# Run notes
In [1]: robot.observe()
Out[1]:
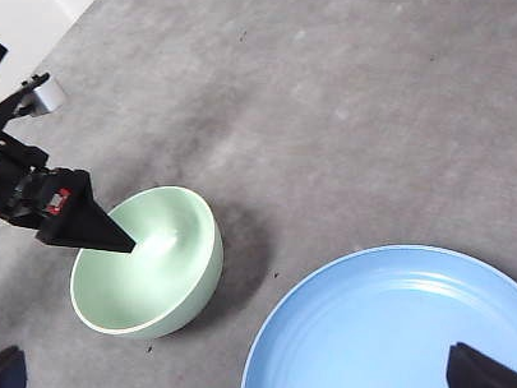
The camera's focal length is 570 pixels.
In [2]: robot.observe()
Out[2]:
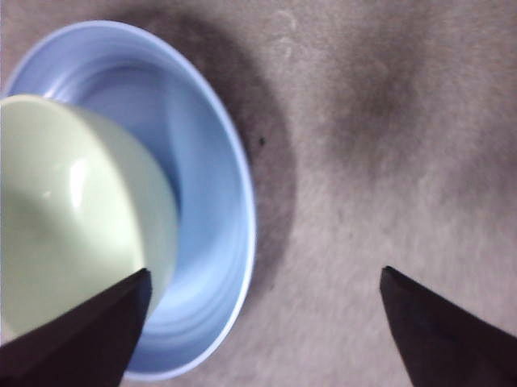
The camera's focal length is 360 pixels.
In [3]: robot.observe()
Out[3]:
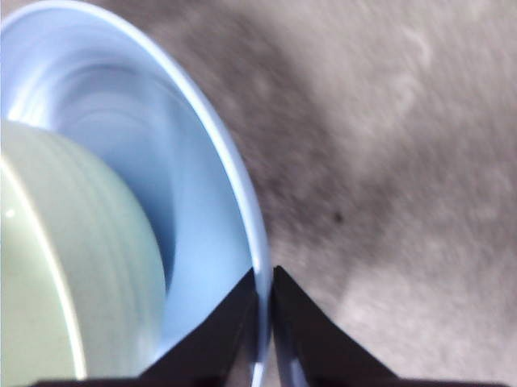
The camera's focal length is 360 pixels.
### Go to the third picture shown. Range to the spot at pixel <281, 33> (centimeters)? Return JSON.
{"estimate_cm": 12.7}

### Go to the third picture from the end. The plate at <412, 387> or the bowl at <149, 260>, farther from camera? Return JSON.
{"estimate": "bowl"}

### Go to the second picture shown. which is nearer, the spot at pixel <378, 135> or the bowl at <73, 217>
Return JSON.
{"estimate": "spot at pixel <378, 135>"}

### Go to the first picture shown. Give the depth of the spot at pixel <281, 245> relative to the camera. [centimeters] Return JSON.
{"estimate_cm": 47.8}

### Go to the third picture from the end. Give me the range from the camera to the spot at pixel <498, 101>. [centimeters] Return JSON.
{"estimate_cm": 47.6}

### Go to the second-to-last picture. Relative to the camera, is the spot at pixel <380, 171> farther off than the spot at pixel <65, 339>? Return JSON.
{"estimate": true}

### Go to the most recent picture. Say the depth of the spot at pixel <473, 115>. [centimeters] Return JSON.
{"estimate_cm": 10.5}

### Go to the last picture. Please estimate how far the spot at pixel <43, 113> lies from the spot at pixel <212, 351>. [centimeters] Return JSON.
{"estimate_cm": 16.2}

